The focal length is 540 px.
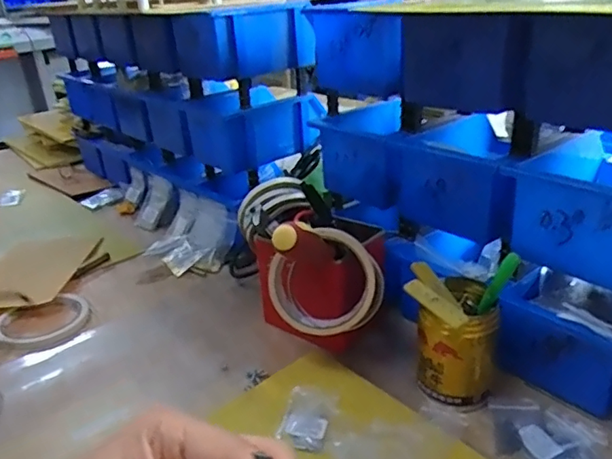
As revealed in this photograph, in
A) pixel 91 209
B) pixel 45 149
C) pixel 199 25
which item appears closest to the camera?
pixel 199 25

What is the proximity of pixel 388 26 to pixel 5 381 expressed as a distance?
0.478 meters

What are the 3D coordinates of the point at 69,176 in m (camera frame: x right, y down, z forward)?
(-0.457, -0.102, 1.044)

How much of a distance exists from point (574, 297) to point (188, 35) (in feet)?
1.684

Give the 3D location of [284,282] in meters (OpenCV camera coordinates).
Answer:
(-0.019, 0.047, 0.475)

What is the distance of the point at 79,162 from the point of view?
1135 mm

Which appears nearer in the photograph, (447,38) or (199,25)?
(447,38)

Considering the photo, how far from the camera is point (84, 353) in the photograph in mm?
552

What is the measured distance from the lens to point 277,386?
0.469m

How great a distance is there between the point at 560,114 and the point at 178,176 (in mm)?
556

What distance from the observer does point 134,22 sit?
70.5 centimetres

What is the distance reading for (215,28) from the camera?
1.954ft

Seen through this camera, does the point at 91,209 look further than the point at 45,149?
No

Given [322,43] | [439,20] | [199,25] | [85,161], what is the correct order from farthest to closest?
[85,161] > [199,25] > [322,43] > [439,20]

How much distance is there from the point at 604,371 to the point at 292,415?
0.242 m

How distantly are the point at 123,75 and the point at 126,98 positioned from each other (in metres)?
0.091

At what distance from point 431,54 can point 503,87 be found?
68 millimetres

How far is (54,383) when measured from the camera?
20.66 inches

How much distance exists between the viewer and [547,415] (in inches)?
16.53

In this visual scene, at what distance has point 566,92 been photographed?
1.209 feet

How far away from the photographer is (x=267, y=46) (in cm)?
63.9

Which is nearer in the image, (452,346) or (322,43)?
(452,346)

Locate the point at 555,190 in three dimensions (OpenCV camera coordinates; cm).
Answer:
(17.6, -2.8, 38.2)
